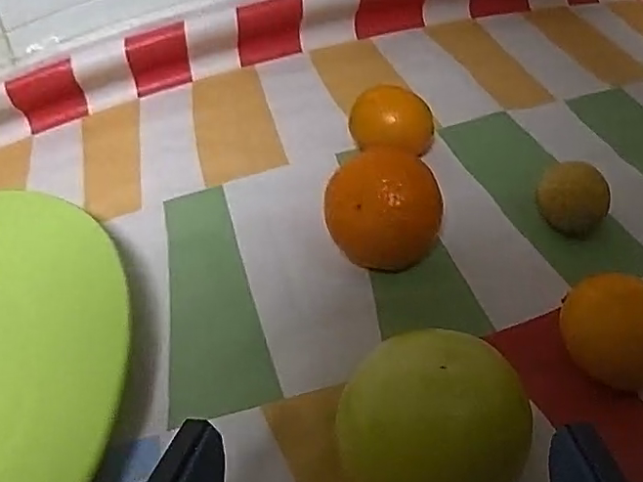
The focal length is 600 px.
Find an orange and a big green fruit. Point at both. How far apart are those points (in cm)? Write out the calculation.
Orange: at (379, 199), depth ≈ 18.8 cm
Big green fruit: at (433, 429), depth ≈ 12.4 cm
Offset across the image ≈ 5.8 cm
Depth offset = 18.8 - 12.4 = 6.4 cm
Distance = √(offset across the image² + depth offset²) = √(5.8² + 6.4²) = 8.6 cm
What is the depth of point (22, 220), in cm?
21.9
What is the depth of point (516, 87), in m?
0.290
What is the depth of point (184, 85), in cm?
31.7
